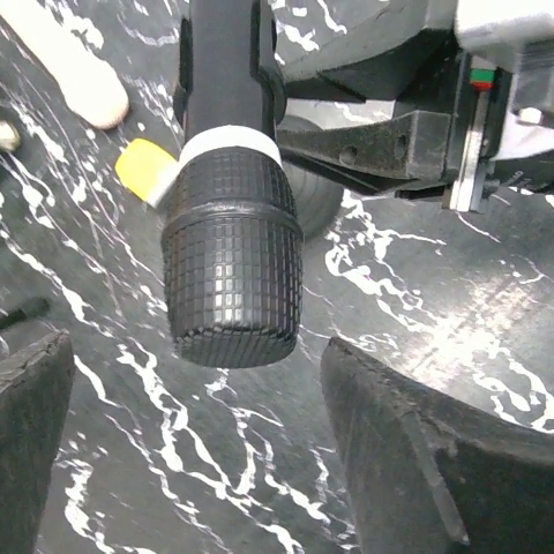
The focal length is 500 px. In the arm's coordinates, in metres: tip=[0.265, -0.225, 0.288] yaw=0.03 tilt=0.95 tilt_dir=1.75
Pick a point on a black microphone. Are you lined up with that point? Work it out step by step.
Black microphone: pixel (231, 260)
Going straight down, the gripper lands at: (195, 341)
Gap right in the image ≈ 0.012 m
Gap up in the image ≈ 0.024 m
Image right, in the arm's axes = (cos(yaw), sin(yaw)) = (cos(0.03), sin(0.03)) = (1.000, 0.030)
Image up, in the arm's axes = (-sin(yaw), cos(yaw)) = (-0.030, 1.000)
Move = gap right × image right + gap up × image up = 0.012 × (1.000, 0.030) + 0.024 × (-0.030, 1.000) = (0.011, 0.024) m
New position = tip + move = (0.265, -0.225) + (0.011, 0.024) = (0.276, -0.201) m
Distance to move = √(0.011² + 0.024²) = 0.026 m
Lined up (within 0.02 m)? 0.026 ≥ 0.02, so no
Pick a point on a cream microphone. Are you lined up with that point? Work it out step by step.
Cream microphone: pixel (69, 69)
Going straight down, the gripper lands at: (195, 341)
Gap right in the image ≈ -0.161 m
Gap up in the image ≈ 0.212 m
Image right, in the arm's axes = (cos(yaw), sin(yaw)) = (cos(0.03), sin(0.03)) = (1.000, 0.030)
Image up, in the arm's axes = (-sin(yaw), cos(yaw)) = (-0.030, 1.000)
Move = gap right × image right + gap up × image up = -0.161 × (1.000, 0.030) + 0.212 × (-0.030, 1.000) = (-0.167, 0.207) m
New position = tip + move = (0.265, -0.225) + (-0.167, 0.207) = (0.098, -0.018) m
Distance to move = √((-0.167)² + 0.207²) = 0.266 m
Lined up (within 0.02 m)? 0.266 ≥ 0.02, so no
